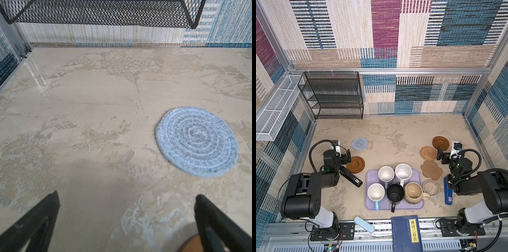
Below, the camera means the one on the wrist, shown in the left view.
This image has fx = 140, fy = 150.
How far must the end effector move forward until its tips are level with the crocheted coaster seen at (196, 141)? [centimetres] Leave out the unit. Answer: 9.7
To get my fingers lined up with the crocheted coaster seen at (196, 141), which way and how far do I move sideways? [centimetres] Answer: 9.8 right
